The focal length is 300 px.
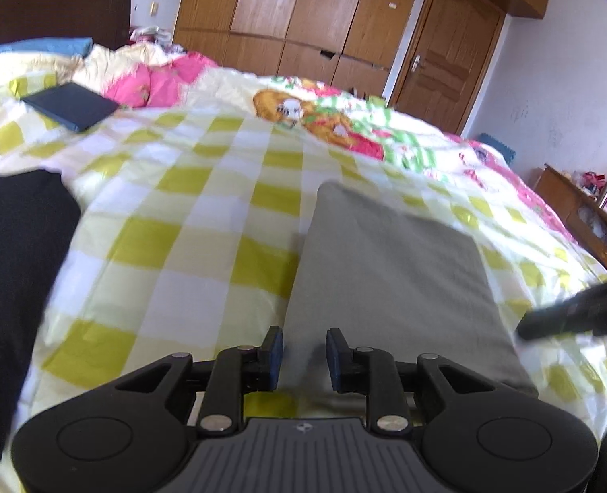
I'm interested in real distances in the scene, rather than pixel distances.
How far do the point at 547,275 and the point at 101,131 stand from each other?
79.9cm

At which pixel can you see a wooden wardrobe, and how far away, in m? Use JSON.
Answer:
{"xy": [301, 25], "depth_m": 1.727}

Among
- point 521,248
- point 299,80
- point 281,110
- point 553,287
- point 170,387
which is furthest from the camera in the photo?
point 299,80

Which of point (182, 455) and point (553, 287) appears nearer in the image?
point (182, 455)

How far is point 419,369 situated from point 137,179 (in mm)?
323

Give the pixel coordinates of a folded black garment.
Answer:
(15, 274)

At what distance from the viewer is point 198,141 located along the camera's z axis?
0.43m

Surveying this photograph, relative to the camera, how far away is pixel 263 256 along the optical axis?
0.26m

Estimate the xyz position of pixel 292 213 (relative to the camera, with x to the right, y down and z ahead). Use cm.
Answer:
(-1.2, -3.6, 32.3)

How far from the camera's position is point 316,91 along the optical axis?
0.98 m

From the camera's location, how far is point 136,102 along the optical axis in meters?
0.55

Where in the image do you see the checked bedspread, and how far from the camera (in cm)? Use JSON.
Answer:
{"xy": [172, 234], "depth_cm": 24.6}

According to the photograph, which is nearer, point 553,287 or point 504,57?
point 553,287

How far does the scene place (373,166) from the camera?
1.796 ft

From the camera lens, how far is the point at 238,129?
477 mm

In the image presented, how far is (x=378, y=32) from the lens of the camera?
1.76m

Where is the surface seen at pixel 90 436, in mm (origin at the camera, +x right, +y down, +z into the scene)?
(-47, 41, 43)

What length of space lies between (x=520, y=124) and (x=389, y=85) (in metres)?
1.28

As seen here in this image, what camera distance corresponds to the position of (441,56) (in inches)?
88.64

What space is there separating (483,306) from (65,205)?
0.42m
